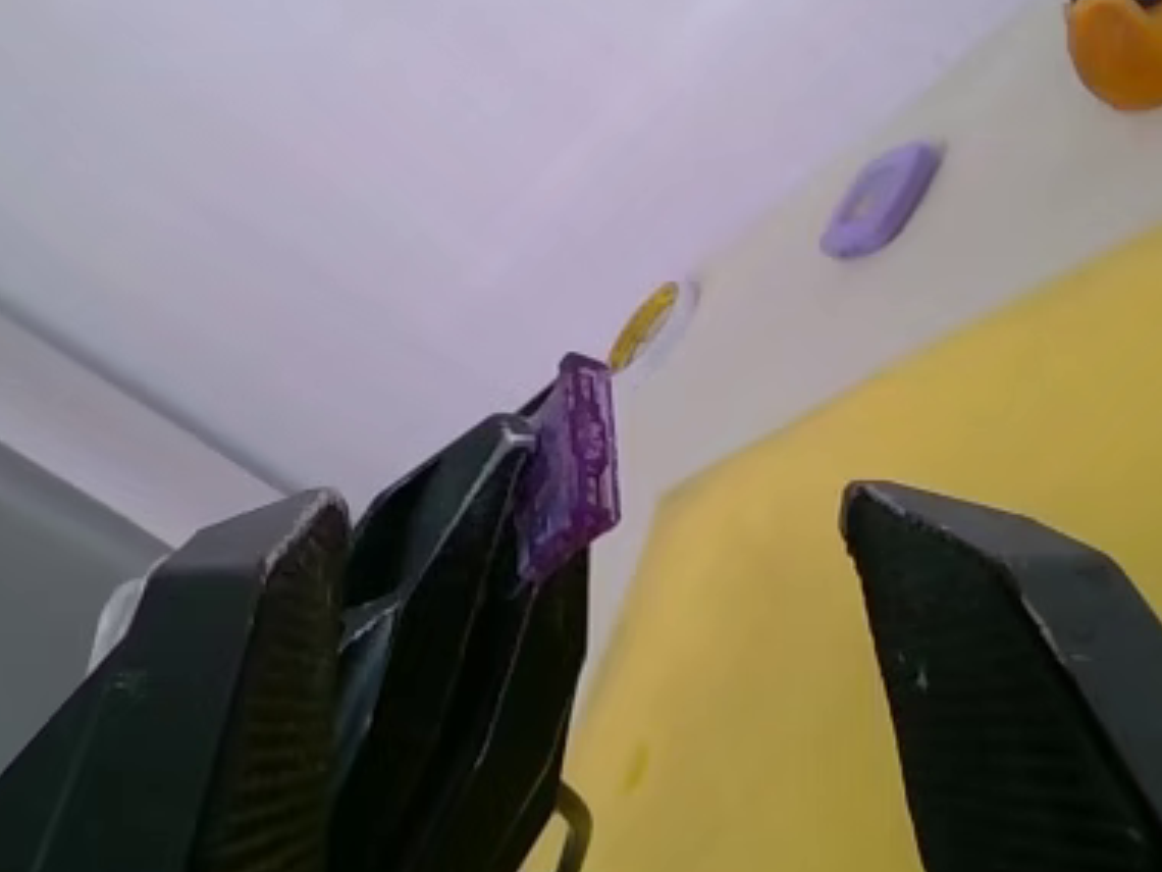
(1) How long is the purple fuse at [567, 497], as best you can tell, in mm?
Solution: approximately 19 mm
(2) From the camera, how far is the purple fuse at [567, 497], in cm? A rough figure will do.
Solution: approximately 11 cm
